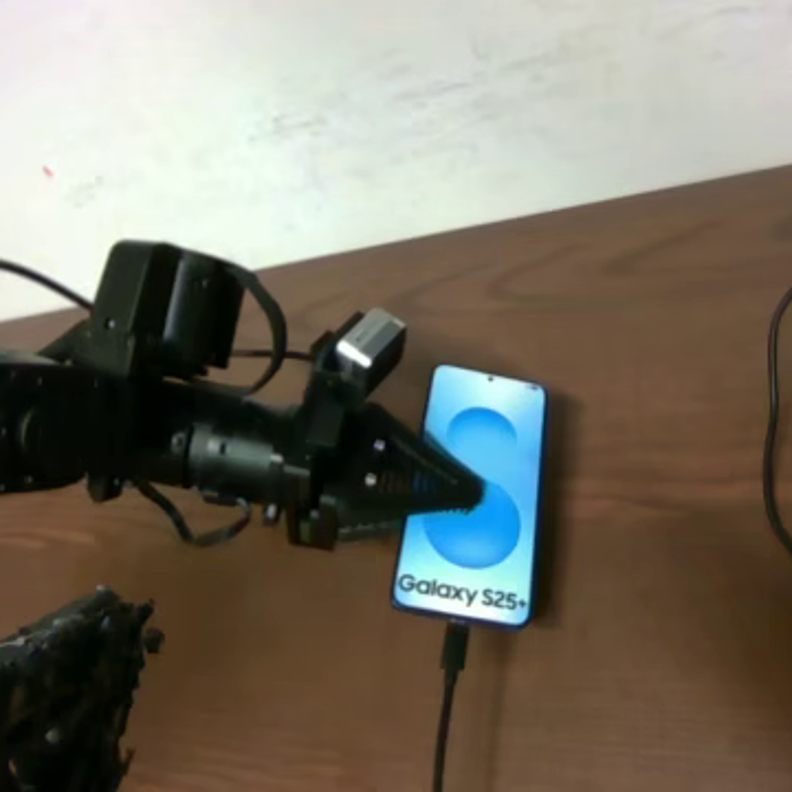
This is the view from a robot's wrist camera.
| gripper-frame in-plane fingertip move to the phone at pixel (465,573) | left 0.01 m, then down 0.17 m |
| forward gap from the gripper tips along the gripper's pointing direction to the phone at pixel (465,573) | 0.24 m |
